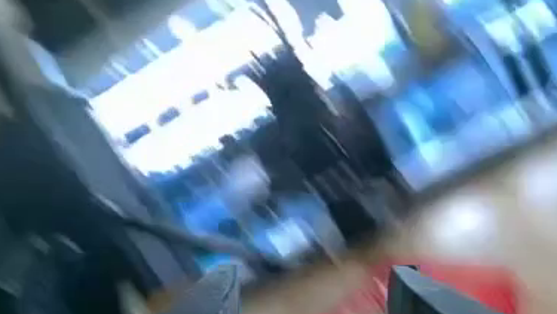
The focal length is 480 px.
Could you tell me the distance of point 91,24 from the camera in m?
2.851

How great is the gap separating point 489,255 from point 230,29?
2.408 m

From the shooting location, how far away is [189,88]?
285.8 centimetres

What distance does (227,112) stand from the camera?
285.1cm

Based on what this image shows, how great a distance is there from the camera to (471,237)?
71.5cm

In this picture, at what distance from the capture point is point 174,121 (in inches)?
113.52

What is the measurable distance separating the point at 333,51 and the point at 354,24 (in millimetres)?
179

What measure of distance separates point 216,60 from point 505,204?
7.477 ft

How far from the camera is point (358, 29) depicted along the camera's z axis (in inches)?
107.22

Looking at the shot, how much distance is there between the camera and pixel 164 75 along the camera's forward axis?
286.6 cm

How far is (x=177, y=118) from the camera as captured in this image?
9.452 ft

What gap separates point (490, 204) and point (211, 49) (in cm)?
227.1

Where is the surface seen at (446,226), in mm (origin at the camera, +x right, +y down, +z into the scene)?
(286, 120, 819)

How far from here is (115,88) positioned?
2891mm

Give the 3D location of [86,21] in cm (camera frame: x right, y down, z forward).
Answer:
(-111.0, -77.8, 285.0)

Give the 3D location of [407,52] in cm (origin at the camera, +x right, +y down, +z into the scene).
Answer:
(71.0, -56.6, 272.2)
